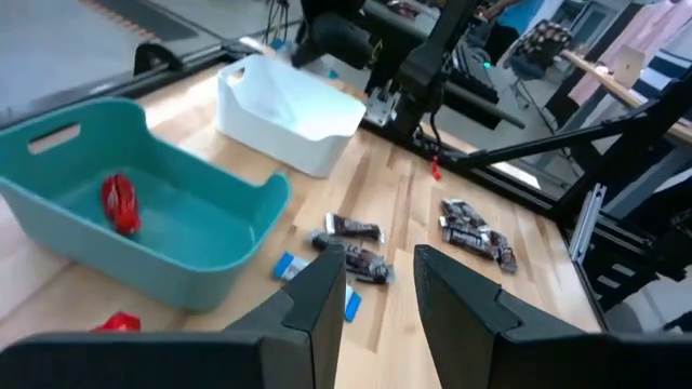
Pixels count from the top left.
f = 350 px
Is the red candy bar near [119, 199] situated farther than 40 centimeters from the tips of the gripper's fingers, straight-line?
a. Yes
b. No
b
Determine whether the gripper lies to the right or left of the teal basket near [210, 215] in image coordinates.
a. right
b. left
a
